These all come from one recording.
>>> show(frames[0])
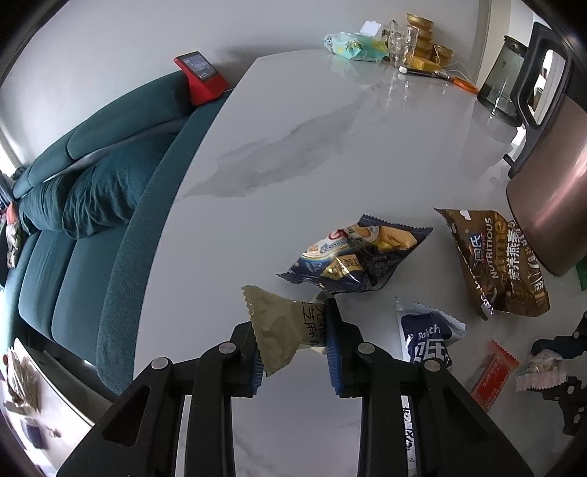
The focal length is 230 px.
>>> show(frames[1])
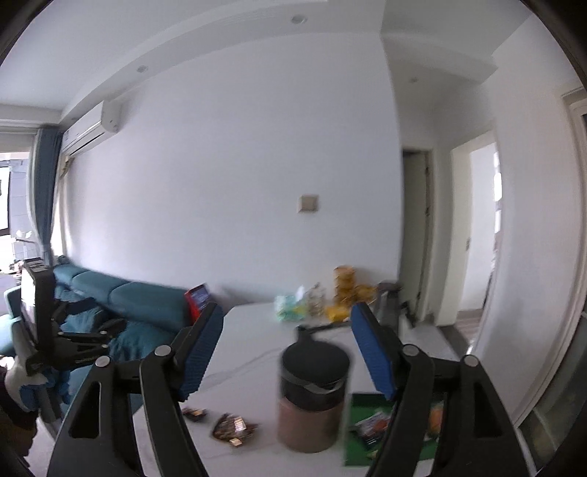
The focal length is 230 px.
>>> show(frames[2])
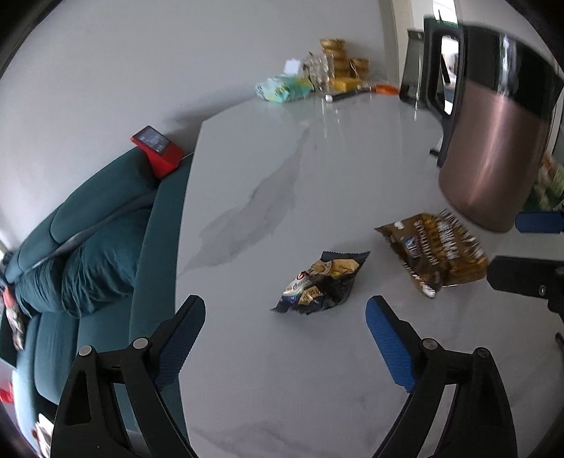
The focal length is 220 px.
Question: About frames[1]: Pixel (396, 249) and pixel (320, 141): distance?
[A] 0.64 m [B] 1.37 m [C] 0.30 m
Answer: A

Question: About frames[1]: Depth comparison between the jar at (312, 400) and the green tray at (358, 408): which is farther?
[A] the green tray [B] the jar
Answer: A

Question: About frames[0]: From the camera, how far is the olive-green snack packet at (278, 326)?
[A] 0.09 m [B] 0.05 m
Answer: A

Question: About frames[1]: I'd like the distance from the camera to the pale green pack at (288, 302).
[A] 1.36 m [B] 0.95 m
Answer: B

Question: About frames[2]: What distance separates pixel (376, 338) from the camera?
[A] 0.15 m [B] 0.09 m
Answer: B

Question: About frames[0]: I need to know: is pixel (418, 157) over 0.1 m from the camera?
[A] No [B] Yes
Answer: B

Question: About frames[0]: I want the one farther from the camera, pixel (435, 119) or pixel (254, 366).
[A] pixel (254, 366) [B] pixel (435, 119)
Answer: B

